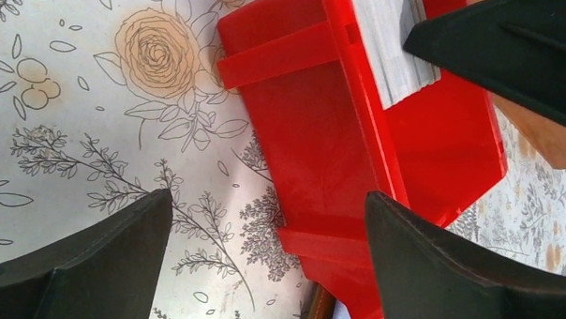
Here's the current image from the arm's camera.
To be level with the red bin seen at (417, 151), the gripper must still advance 8.2 centimeters.
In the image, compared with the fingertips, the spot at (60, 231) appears lower.
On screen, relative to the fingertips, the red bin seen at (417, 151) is higher.
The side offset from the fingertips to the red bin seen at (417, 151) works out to 9.4 centimeters to the right.
